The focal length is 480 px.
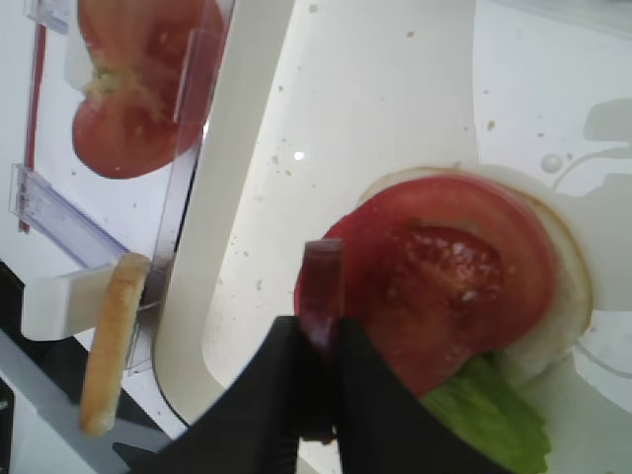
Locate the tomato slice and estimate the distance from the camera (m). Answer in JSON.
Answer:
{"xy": [464, 286], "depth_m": 0.148}

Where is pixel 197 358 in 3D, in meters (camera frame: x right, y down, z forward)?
(-0.066, 0.074, 0.263)

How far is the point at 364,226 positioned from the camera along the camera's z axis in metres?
0.162

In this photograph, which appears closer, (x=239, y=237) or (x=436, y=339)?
(x=436, y=339)

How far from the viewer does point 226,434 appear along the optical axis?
7.0 centimetres

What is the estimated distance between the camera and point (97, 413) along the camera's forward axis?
8.25 inches

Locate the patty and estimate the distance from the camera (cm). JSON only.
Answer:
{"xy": [322, 296], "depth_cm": 10.9}

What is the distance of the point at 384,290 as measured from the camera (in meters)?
0.160

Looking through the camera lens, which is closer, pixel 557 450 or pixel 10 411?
pixel 557 450

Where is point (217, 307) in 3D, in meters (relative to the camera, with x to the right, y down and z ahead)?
(-0.053, 0.045, 0.252)

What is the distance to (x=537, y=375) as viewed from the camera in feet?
0.542

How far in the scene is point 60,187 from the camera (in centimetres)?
32.7

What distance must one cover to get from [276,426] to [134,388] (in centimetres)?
27.5

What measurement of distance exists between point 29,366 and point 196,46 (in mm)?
312

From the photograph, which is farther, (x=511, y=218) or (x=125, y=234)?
(x=125, y=234)

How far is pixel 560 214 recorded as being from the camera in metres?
0.153

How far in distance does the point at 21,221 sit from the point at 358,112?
0.976ft

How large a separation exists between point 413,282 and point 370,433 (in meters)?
0.089

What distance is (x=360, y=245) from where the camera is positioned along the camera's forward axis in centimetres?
16.3
